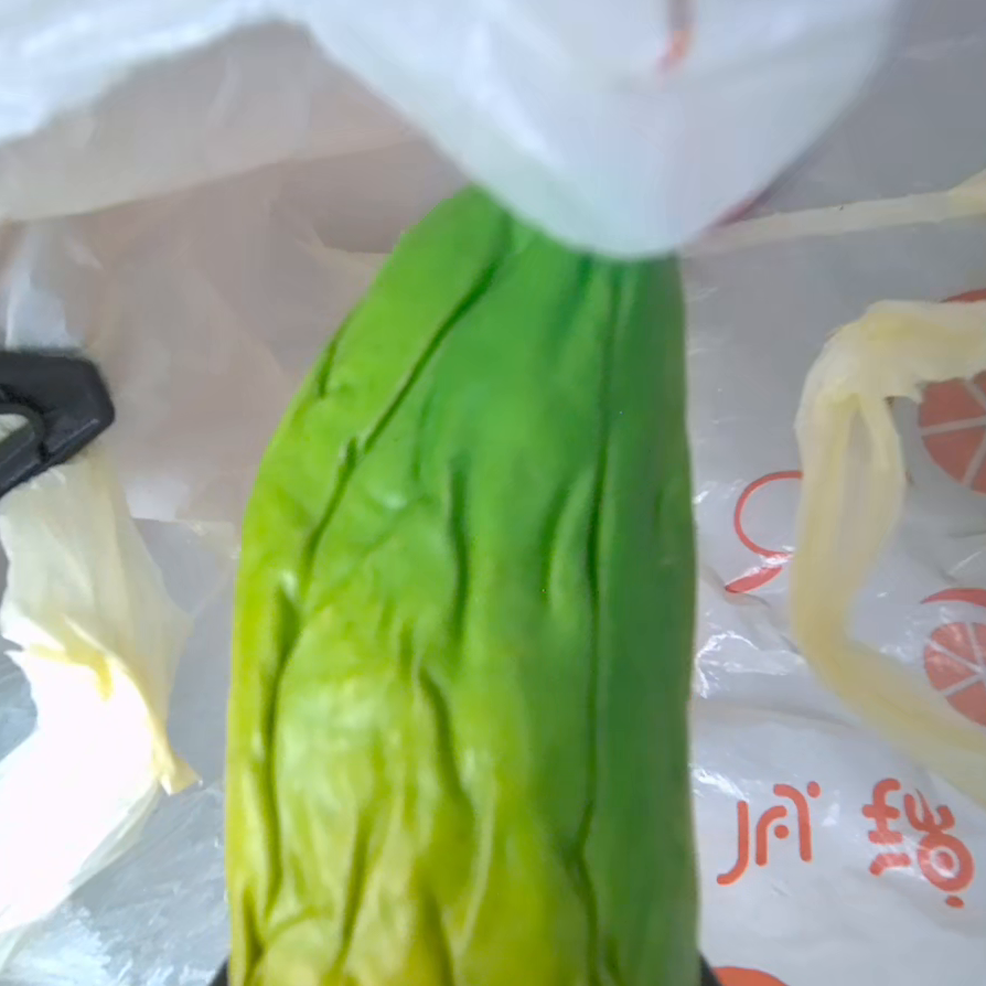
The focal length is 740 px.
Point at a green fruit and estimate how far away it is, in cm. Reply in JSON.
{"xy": [462, 655], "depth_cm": 6.4}
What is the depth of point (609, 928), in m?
0.061
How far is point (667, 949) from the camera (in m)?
0.063
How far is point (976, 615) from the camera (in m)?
0.230
